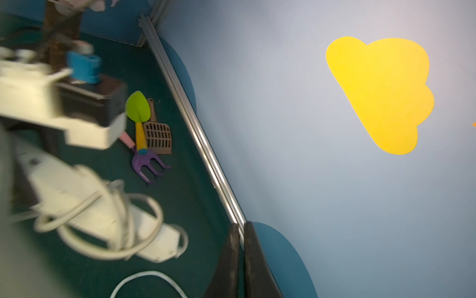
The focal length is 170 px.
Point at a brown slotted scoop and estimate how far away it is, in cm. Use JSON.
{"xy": [157, 130], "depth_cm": 53.5}
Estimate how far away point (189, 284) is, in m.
0.425
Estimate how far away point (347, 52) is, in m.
0.359
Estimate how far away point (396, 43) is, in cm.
31.7
